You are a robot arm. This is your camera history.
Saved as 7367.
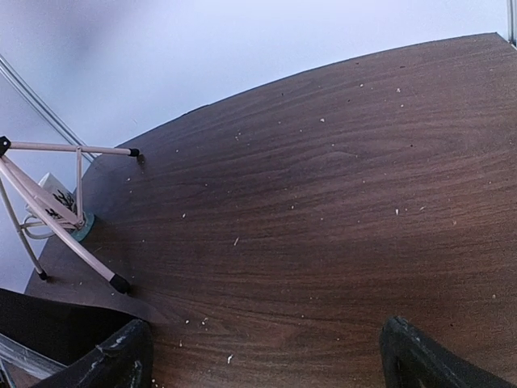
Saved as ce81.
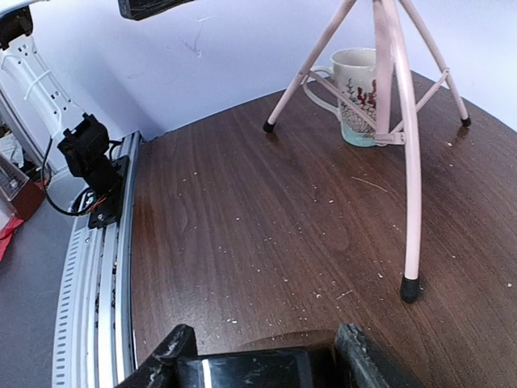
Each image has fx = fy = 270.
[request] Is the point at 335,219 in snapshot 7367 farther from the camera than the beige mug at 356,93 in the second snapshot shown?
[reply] No
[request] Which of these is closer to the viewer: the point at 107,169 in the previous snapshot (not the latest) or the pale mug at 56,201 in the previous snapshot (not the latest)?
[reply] The pale mug at 56,201 in the previous snapshot (not the latest)
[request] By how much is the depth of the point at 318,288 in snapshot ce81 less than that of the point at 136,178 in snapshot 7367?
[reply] 0.244 m
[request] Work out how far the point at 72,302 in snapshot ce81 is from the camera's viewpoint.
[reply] 0.314 m
